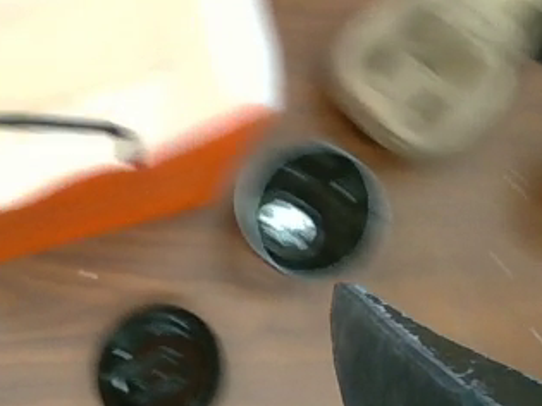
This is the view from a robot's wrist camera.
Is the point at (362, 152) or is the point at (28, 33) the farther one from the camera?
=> the point at (362, 152)
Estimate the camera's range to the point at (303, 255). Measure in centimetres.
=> about 51.3 centimetres
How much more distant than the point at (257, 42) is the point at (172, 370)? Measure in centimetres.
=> about 19.1 centimetres
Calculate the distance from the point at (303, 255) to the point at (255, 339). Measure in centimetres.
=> about 7.4 centimetres
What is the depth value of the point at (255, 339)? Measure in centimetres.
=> about 51.5 centimetres
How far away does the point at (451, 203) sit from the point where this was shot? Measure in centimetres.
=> about 55.6 centimetres
